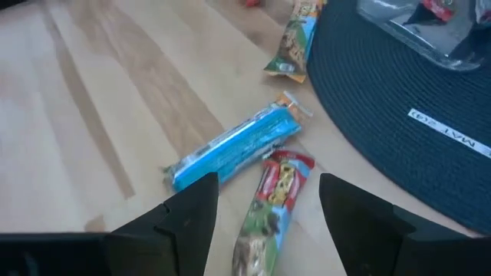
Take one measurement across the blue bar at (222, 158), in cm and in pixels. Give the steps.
Actual size ≈ 11.2 cm
Endpoints: (173, 189), (292, 115)
Apparent size = √((292 − 173)² + (189 − 115)²) = 140 px
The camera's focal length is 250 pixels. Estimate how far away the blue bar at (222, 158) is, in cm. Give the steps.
Distance from the camera = focal length × actual size / apparent size = 250 × 11.2 / 140 = 20.0 cm
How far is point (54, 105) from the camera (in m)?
0.255
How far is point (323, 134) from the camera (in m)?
0.213
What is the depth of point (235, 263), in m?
0.153
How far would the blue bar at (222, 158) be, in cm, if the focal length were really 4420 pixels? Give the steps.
Distance from the camera = focal length × actual size / apparent size = 4420 × 11.2 / 140 = 353.6 cm
